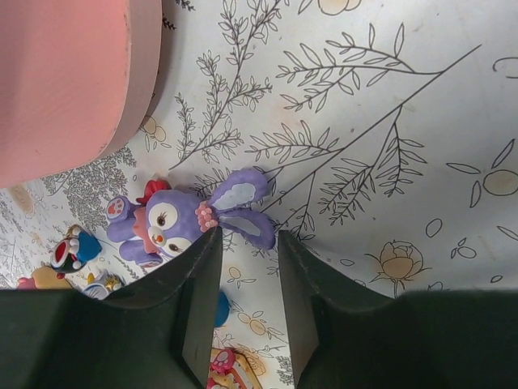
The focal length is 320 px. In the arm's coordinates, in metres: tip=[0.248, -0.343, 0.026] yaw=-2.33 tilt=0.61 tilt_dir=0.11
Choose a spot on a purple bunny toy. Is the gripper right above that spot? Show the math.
Purple bunny toy: at (157, 227)
Spot straight below the gripper: (249, 235)
Offset right in the image ≈ -0.039 m
Offset up in the image ≈ 0.003 m
Image right, in the arm's axes = (cos(yaw), sin(yaw)) = (cos(-2.33), sin(-2.33)) = (-0.688, -0.725)
Image up, in the arm's axes = (-sin(yaw), cos(yaw)) = (0.725, -0.688)
Move = offset right × image right + offset up × image up = -0.039 × (-0.688, -0.725) + 0.003 × (0.725, -0.688) = (0.029, 0.026) m
Goal = tip + move = (0.248, -0.343) + (0.029, 0.026) = (0.277, -0.317) m
Length of the move = √(0.029² + 0.026²) = 0.039 m
Lined up (within 0.02 m)? 0.039 ≥ 0.02, so no
